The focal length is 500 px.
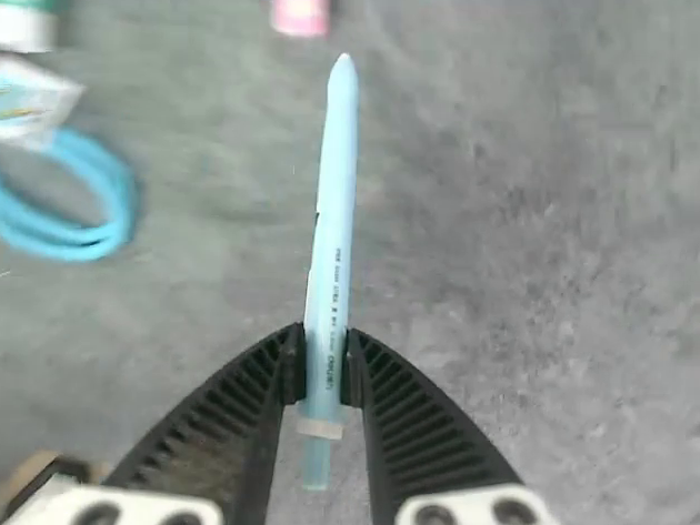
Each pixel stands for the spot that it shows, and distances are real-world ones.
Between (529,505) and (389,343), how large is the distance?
16.2cm

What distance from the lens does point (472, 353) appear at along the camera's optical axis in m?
0.24

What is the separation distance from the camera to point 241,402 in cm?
10.2

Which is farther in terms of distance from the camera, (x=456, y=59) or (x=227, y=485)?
(x=456, y=59)

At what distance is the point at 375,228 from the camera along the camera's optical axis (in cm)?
22.5

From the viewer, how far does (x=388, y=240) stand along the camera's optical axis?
0.23 metres

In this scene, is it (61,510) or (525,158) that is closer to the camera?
(61,510)

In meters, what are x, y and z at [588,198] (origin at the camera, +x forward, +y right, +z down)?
(0.236, 0.113, -0.031)

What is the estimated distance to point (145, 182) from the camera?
0.682 feet

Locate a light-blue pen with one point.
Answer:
[335, 197]

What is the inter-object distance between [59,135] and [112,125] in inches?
0.79

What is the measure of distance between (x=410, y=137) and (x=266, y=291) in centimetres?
9.3

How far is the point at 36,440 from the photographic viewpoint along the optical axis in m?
0.22

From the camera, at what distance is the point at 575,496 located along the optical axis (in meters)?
0.27

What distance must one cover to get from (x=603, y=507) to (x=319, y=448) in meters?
0.22

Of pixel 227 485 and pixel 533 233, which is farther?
pixel 533 233

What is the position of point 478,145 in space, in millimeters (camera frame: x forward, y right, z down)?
(225, 58, -53)

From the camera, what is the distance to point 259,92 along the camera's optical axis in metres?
0.21
